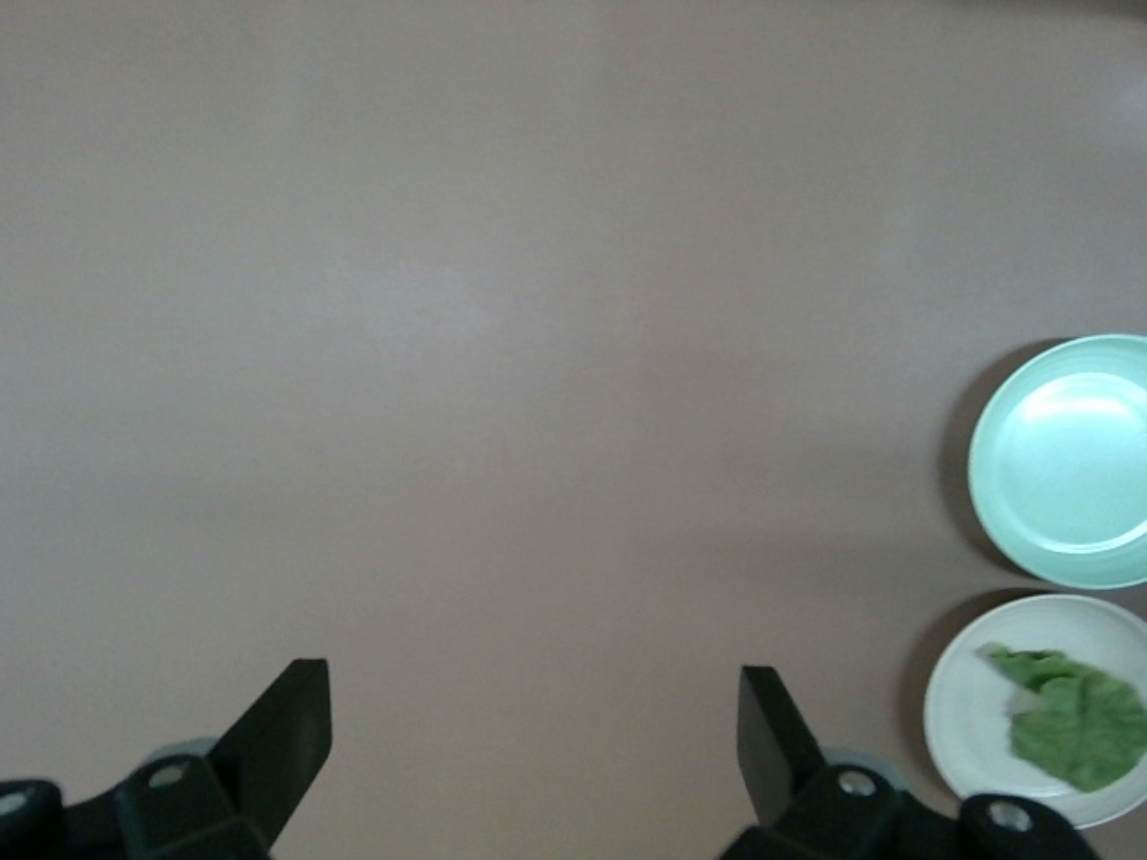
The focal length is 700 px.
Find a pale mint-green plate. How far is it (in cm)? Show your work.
Pixel: (1058, 461)
Edges: (1058, 346), (1058, 583)
Size in pixels = 583 - 346 = 237 px
Physical size ≈ 18.8 cm
Depth = focal length * physical size / size in pixels = 700 * 18.8 / 237 = 55.5 cm
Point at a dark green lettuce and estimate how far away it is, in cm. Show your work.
Pixel: (1085, 726)
Edges: (1036, 766), (1084, 665)
Size in pixels = sqrt((1084 - 1036)^2 + (766 - 665)^2) = 112 px
Physical size ≈ 9.3 cm
Depth = focal length * physical size / size in pixels = 700 * 9.3 / 112 = 58.1 cm
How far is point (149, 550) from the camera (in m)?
0.624
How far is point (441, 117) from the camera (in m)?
0.572
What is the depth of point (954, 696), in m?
0.575
